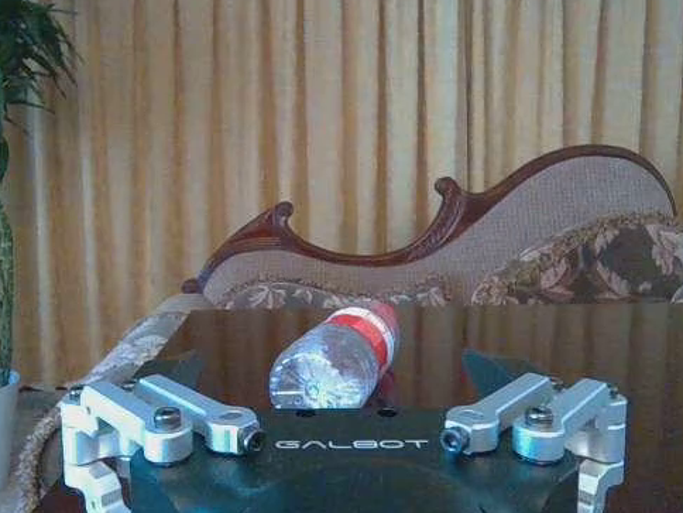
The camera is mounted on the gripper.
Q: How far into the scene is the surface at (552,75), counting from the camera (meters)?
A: Roughly 2.42m from the viewpoint.
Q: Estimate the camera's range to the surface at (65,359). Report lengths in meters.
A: About 2.38m.
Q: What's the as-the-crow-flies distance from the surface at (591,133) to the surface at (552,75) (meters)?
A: Best guess: 0.31m.
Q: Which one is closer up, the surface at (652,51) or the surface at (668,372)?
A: That would be the surface at (668,372).
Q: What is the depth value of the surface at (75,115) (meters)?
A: That's 2.24m.
